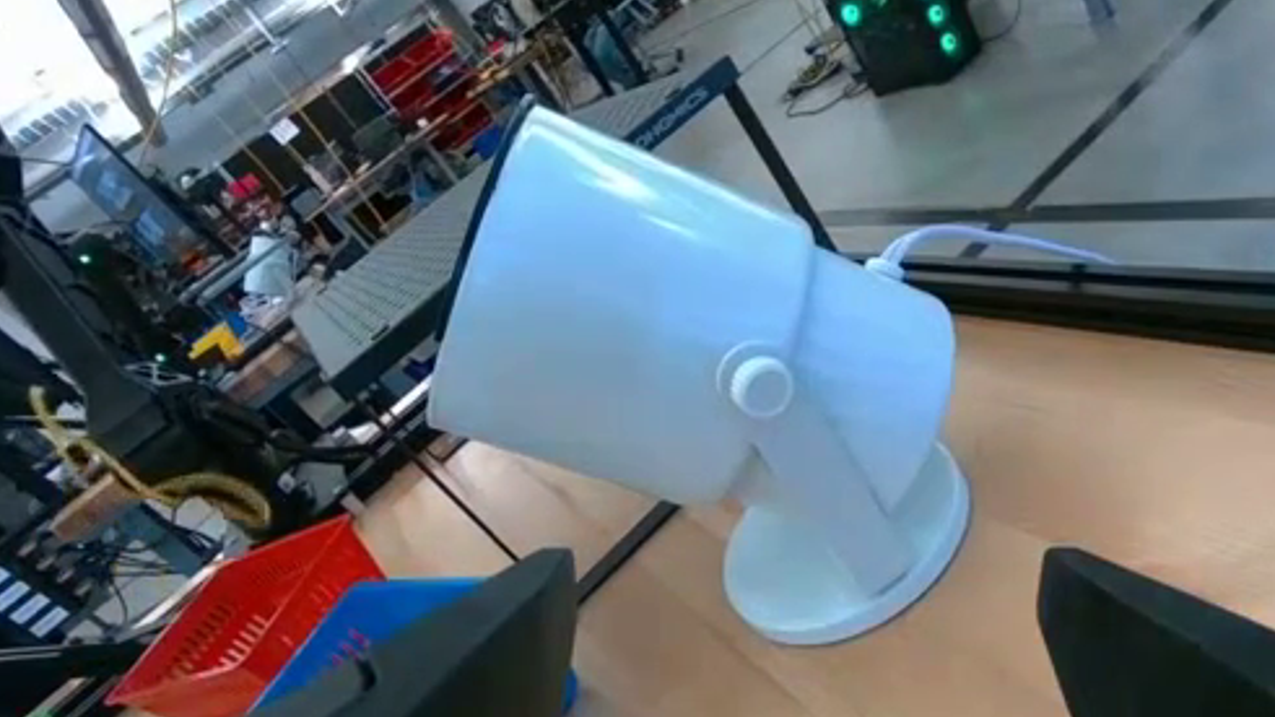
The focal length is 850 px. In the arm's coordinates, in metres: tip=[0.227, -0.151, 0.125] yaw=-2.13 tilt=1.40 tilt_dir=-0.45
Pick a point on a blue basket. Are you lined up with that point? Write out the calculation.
Blue basket: at (383, 603)
Going straight down, the gripper lands: below the image
Gap right in the image ≈ -0.274 m
Gap up in the image ≈ 0.227 m
Image right, in the arm's axes = (cos(yaw), sin(yaw)) = (cos(-2.13), sin(-2.13)) = (-0.531, -0.848)
Image up, in the arm's axes = (-sin(yaw), cos(yaw)) = (0.848, -0.531)
Move = gap right × image right + gap up × image up = -0.274 × (-0.531, -0.848) + 0.227 × (0.848, -0.531) = (0.338, 0.112) m
Goal = tip + move = (0.227, -0.151) + (0.338, 0.112) = (0.565, -0.039) m
Length of the move = √(0.338² + 0.112²) = 0.356 m
Lined up (within 0.02 m)? 0.356 ≥ 0.02, so no
